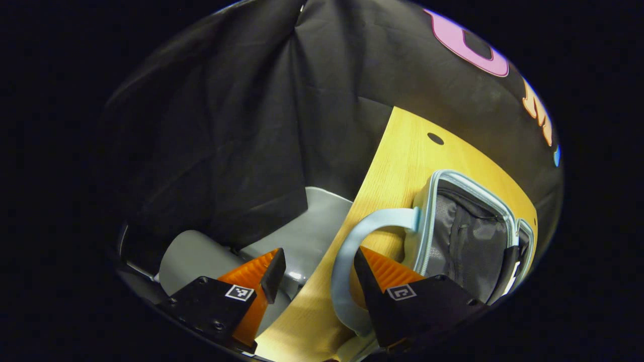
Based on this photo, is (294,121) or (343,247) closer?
(343,247)

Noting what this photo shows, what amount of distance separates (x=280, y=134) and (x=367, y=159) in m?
0.408

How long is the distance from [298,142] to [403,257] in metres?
0.579

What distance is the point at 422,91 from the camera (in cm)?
36.8

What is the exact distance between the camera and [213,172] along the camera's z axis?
0.416 m

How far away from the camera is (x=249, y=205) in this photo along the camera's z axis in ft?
1.973

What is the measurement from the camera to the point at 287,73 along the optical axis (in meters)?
0.403

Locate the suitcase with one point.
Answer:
(470,241)

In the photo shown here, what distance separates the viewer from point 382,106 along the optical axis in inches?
19.31

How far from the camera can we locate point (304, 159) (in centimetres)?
77.7

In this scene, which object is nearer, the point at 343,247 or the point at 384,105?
the point at 343,247

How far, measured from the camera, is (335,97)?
20.70 inches

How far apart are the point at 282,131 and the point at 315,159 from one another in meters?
0.315

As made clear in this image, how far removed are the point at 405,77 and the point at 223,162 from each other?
65.8cm

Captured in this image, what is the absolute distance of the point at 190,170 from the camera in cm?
34.8

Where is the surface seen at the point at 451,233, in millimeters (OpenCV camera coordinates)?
(161, 72, 142)

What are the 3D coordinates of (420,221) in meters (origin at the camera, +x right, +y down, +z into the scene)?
(0.093, 0.042, 0.127)

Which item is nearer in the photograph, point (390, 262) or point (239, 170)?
point (390, 262)
